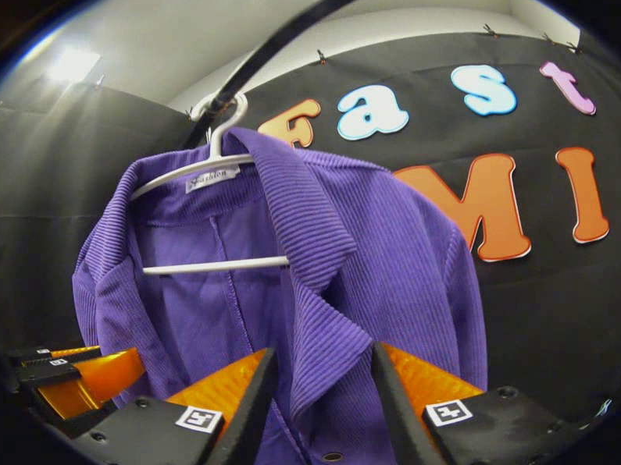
Tell me whether the spot at pixel x=382, y=278 is closer to the camera than the spot at pixel x=325, y=239.
A. Yes B. No
Answer: B
Does the spot at pixel x=161, y=339 fall at a range of less than 8 cm from the camera?
A. Yes B. No
Answer: B
Give me the range from the camera to the spot at pixel x=119, y=133.
A. 37 cm B. 80 cm C. 17 cm D. 172 cm
Answer: B
